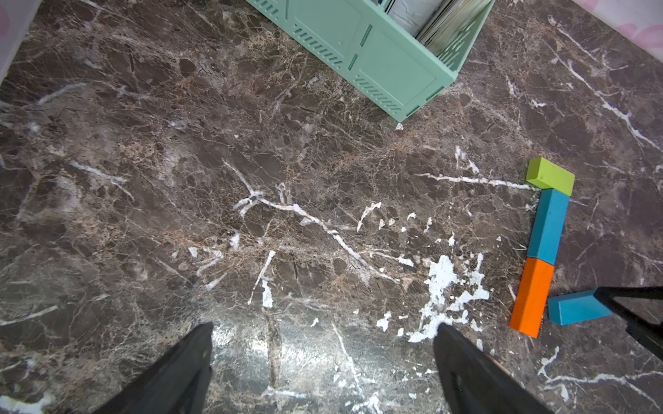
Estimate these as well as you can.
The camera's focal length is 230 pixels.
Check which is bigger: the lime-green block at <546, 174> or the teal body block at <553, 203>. teal body block
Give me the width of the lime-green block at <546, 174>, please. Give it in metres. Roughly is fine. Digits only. 0.03
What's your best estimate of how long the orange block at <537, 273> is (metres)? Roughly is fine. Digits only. 0.09
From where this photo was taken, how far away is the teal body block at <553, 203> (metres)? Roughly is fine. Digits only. 0.30
